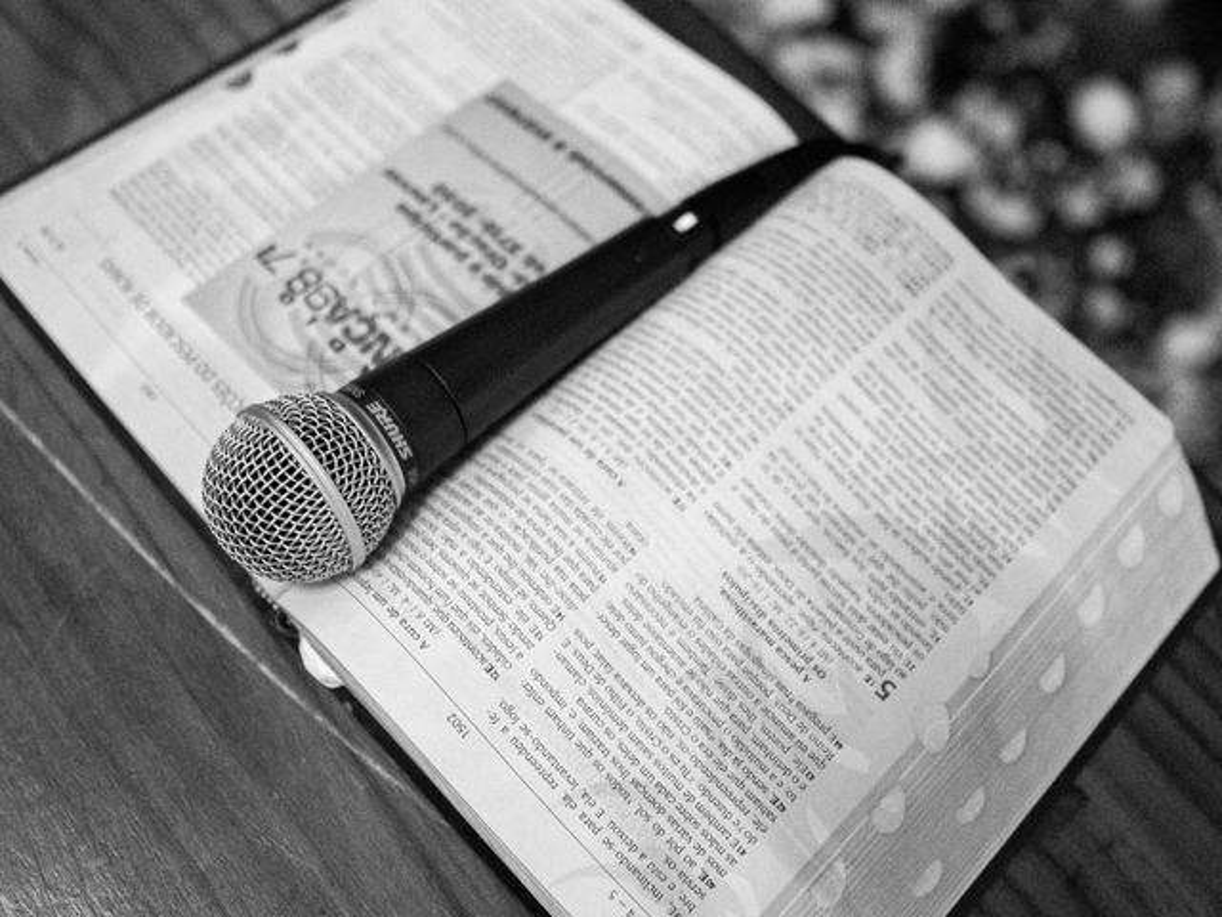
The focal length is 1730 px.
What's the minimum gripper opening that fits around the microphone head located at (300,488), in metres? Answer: 0.050 metres, roughly.
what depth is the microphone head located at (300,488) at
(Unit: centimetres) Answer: Looks like 44.7 centimetres.
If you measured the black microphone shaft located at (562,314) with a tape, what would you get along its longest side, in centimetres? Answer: I make the black microphone shaft located at (562,314) about 15.6 centimetres.
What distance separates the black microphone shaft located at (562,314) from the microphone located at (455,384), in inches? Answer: roughly 1.7 inches
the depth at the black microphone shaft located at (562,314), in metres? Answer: Maybe 0.507 metres.
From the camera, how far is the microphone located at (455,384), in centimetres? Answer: Roughly 48.3 centimetres from the viewpoint.
